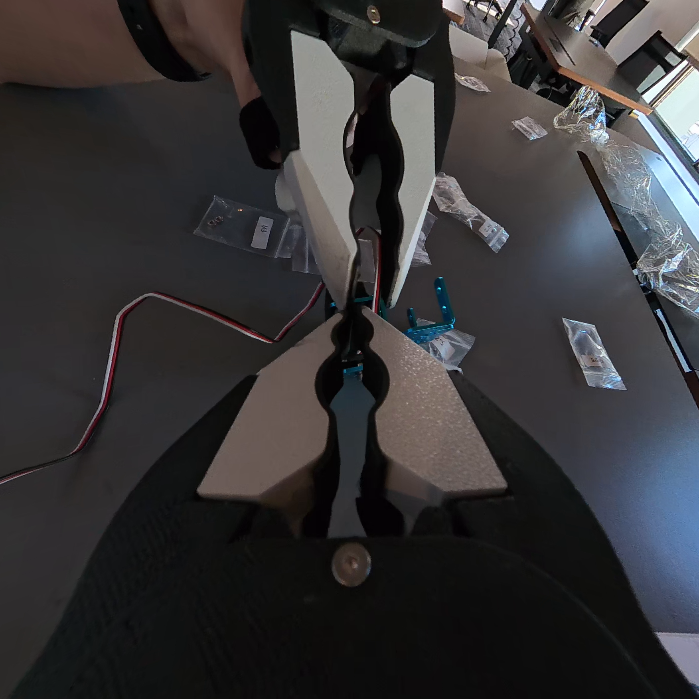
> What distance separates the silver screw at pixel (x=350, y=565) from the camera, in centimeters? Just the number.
5.4
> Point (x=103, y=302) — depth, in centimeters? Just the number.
17.4
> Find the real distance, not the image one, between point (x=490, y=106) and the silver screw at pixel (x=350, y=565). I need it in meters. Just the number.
0.598
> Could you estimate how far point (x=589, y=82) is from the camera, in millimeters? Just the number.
1899
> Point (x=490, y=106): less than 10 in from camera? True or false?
false
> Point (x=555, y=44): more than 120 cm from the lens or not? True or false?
true
